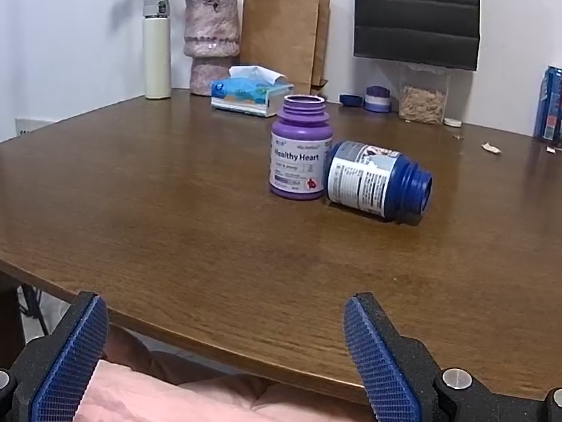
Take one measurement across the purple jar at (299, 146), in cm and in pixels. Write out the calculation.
True size ≈ 5.9 cm
Edge pixels: (271, 146), (329, 148)
Apparent size = sqrt((329 - 271)^2 + (148 - 146)^2) = 58 px
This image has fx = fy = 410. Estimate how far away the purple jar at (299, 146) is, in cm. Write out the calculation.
Depth = focal length * true size / apparent size = 410 * 5.9 / 58 = 41.7 cm
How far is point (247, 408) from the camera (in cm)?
25.6
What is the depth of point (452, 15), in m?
0.639
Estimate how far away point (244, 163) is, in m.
0.527
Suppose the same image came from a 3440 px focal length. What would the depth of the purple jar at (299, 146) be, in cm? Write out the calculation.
Depth = focal length * true size / apparent size = 3440 * 5.9 / 58 = 349.9 cm
